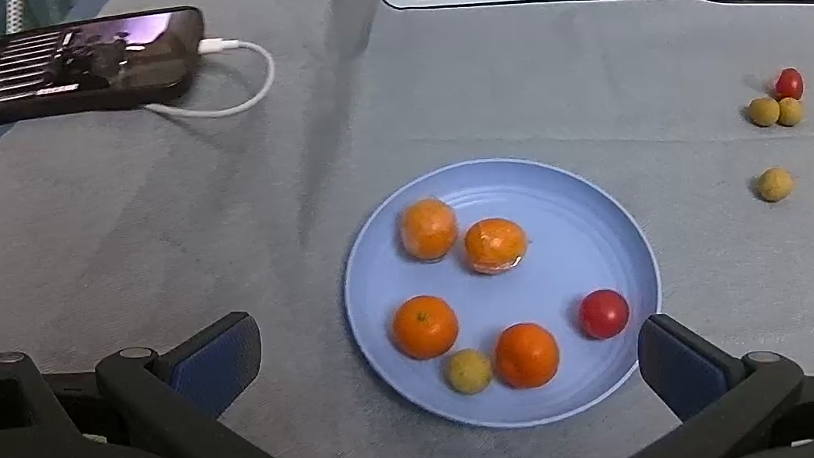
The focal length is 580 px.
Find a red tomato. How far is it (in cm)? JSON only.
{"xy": [604, 314], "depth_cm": 33.8}
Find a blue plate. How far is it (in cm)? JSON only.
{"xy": [615, 226], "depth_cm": 39.0}
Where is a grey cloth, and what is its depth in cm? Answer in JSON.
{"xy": [549, 93], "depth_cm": 51.3}
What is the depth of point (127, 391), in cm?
7.7
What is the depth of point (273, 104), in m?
0.36
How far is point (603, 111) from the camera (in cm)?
49.7
